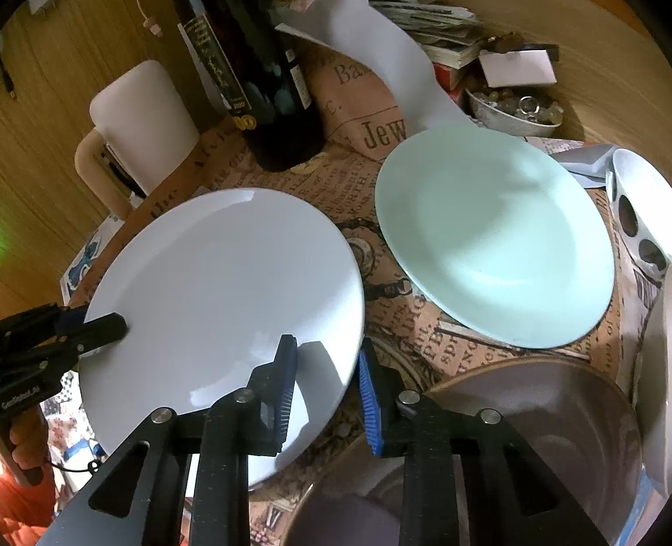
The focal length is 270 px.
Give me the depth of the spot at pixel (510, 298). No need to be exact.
~5in

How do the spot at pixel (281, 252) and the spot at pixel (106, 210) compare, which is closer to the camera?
The spot at pixel (281, 252)

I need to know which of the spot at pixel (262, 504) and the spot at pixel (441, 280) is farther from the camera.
The spot at pixel (441, 280)

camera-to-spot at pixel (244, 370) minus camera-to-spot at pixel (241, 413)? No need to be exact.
~2in

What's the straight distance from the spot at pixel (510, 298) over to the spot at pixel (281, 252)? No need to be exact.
~5in

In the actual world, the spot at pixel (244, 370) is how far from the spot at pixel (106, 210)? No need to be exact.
~10in

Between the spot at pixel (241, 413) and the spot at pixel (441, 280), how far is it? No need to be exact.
~4in

